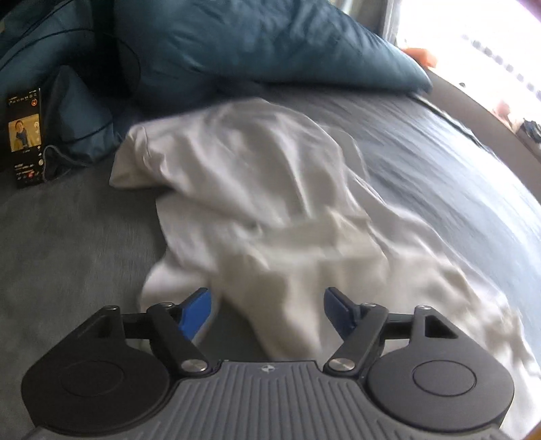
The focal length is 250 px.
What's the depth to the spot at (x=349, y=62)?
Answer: 0.47 m.
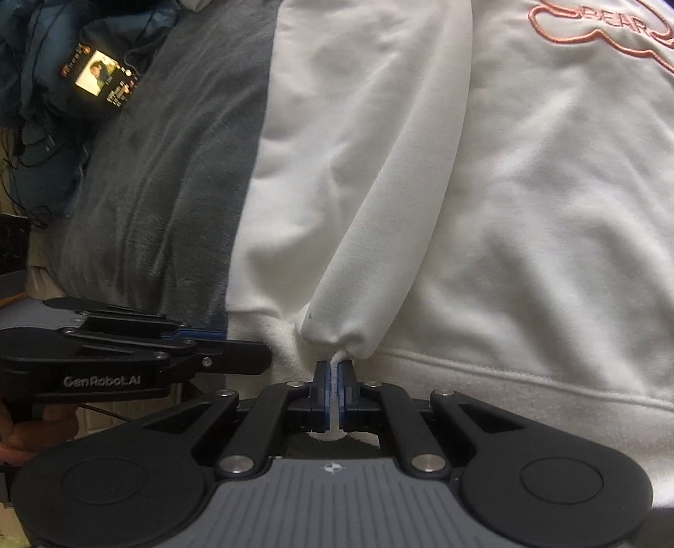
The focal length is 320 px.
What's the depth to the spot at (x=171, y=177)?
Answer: 0.32 m.
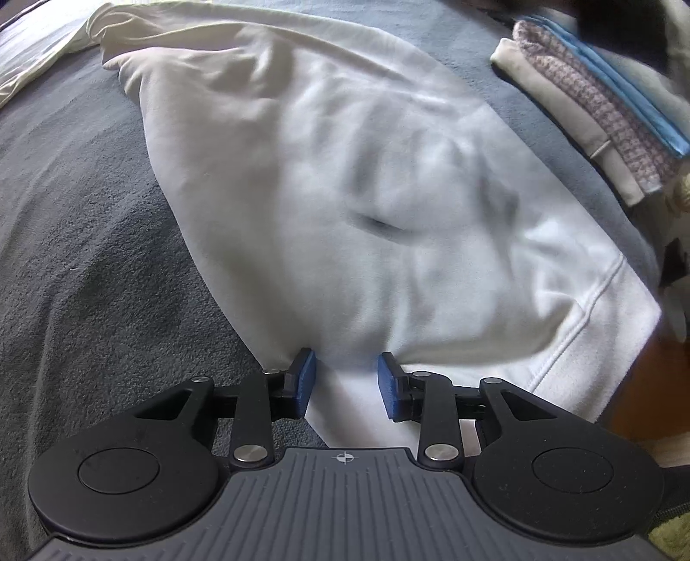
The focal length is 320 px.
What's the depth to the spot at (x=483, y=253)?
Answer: 0.17 m.
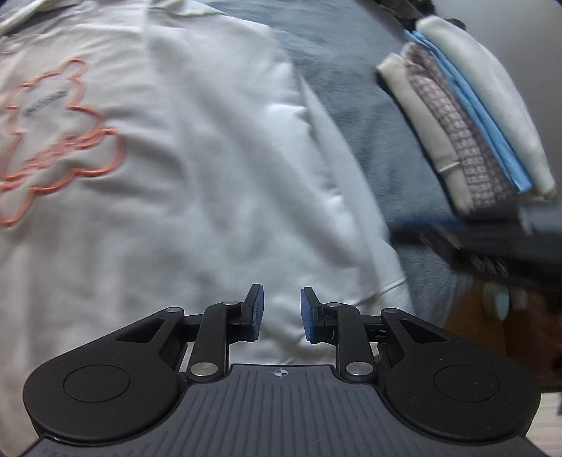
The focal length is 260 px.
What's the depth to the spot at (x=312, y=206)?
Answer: 0.22 m.
